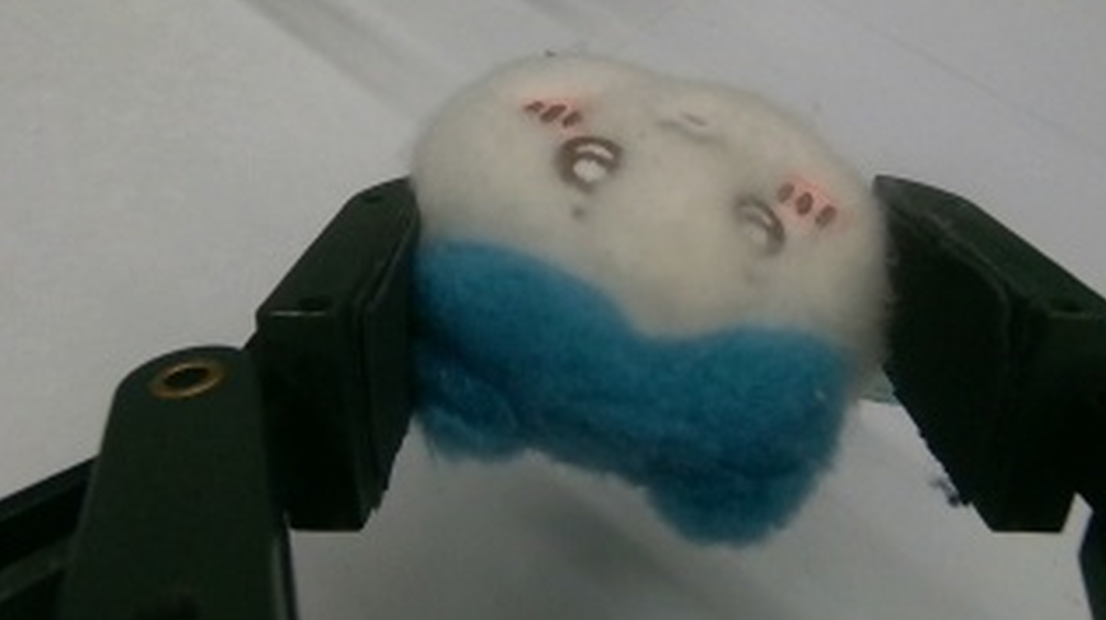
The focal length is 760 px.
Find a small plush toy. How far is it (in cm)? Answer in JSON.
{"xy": [649, 264], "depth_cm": 7.7}
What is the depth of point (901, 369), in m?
0.088
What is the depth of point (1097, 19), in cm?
32.5
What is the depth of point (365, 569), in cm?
13.3
